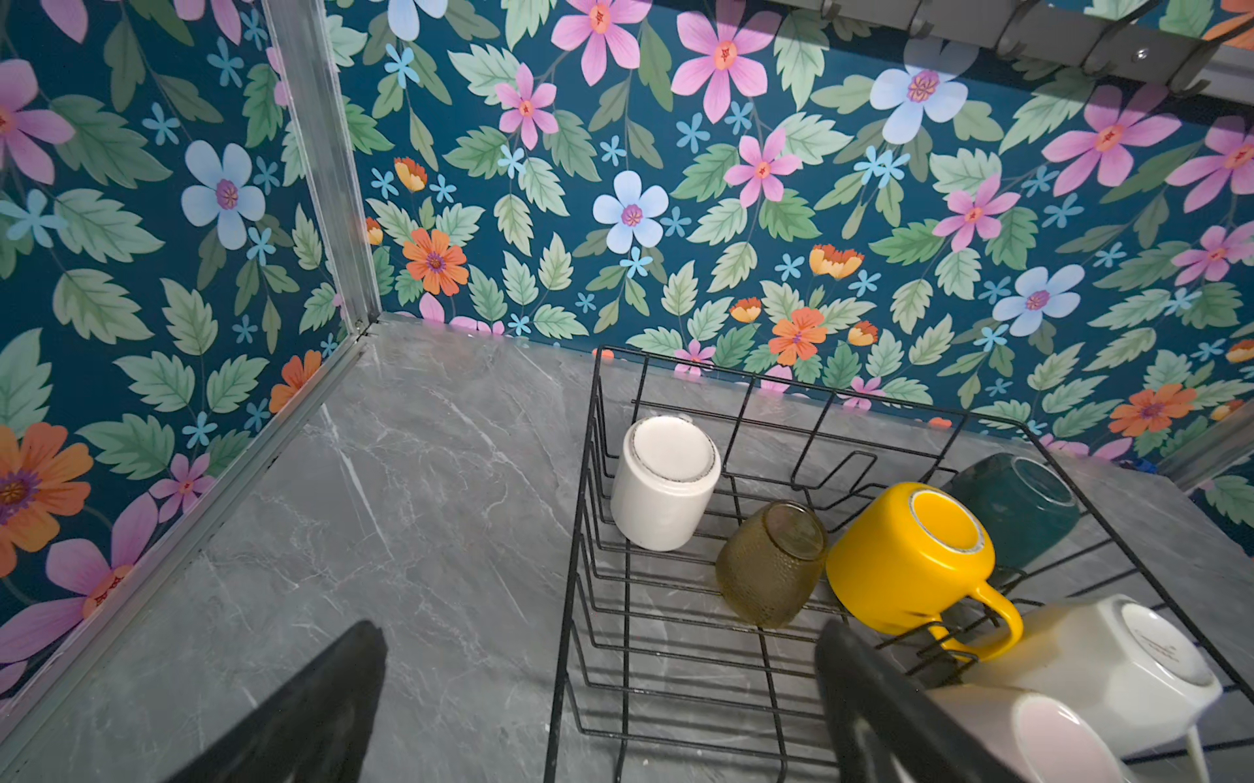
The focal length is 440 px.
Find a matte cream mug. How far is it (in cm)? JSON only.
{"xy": [673, 460], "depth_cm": 35.2}
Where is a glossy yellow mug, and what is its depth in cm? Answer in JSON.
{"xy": [912, 558], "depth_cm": 31.4}
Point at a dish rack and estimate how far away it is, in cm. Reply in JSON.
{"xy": [676, 683], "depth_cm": 33.2}
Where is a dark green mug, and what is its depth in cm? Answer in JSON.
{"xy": [1016, 496], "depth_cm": 34.6}
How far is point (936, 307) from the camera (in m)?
0.547
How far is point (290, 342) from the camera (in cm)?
51.2
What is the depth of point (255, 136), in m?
0.425
